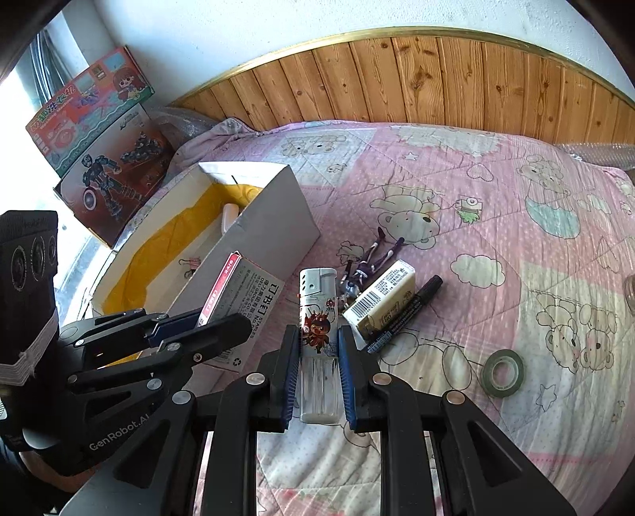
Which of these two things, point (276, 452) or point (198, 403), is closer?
point (198, 403)

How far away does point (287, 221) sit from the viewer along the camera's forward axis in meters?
0.278

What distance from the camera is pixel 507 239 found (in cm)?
24.3

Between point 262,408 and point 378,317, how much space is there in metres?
0.157

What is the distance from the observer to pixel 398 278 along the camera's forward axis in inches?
8.22

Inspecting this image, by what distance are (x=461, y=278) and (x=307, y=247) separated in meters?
0.199

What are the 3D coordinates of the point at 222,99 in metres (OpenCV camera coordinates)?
(-0.321, -0.553, 0.620)

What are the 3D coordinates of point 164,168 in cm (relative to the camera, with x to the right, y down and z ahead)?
(-58.0, -36.9, 72.5)

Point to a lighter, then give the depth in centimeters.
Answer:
(318, 337), 11.5 centimeters

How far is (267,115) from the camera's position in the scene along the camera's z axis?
63.4 centimetres

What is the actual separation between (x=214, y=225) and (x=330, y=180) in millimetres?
229

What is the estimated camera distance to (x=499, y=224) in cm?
25.8

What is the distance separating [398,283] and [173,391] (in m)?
0.186

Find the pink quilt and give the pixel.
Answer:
(496, 222)

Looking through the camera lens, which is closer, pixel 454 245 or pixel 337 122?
pixel 454 245

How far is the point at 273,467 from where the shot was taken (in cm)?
18.8

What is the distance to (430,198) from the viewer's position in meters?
0.320

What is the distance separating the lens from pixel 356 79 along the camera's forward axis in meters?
0.436

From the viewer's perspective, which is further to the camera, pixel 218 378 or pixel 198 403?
pixel 218 378
